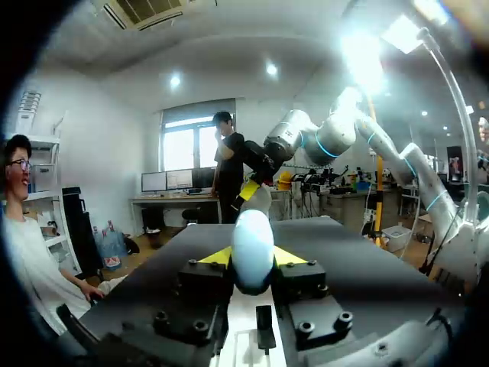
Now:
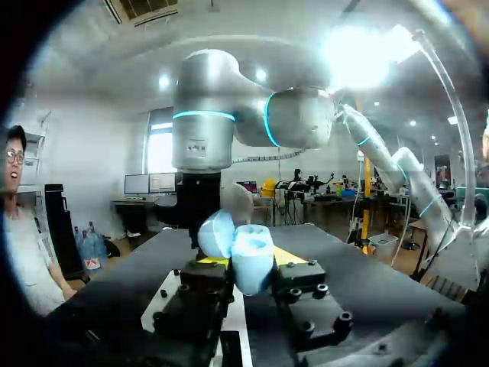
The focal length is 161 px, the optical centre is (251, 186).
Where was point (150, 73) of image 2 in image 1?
[161, 74]
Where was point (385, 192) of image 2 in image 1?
[398, 184]
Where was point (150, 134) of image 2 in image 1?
[165, 132]
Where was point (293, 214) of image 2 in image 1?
[309, 206]
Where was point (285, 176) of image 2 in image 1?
[300, 169]
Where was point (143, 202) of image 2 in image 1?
[161, 199]
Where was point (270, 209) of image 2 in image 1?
[286, 202]
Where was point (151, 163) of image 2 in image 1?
[167, 160]
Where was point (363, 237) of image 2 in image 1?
[376, 229]
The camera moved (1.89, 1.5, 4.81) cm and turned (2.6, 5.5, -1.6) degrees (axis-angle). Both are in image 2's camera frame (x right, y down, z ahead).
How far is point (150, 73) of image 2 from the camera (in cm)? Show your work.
Match in image 1: (161, 74)
Lens distortion: too large to triangulate
Depth ~ 162.2 cm
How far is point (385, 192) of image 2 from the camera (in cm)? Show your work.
Match in image 1: (398, 184)
Lens distortion: too large to triangulate
Depth ~ 154.2 cm
